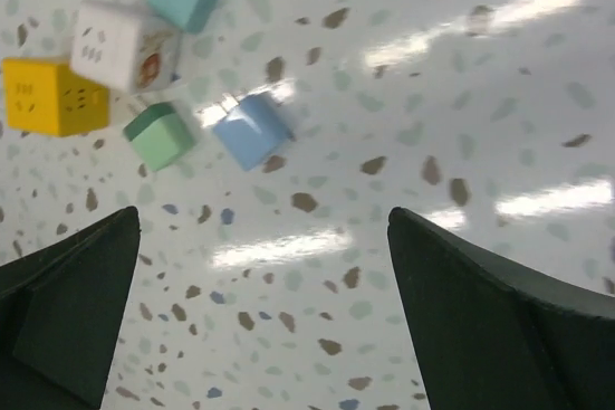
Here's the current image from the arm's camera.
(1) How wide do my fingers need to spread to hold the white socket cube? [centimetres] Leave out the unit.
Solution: 7.5
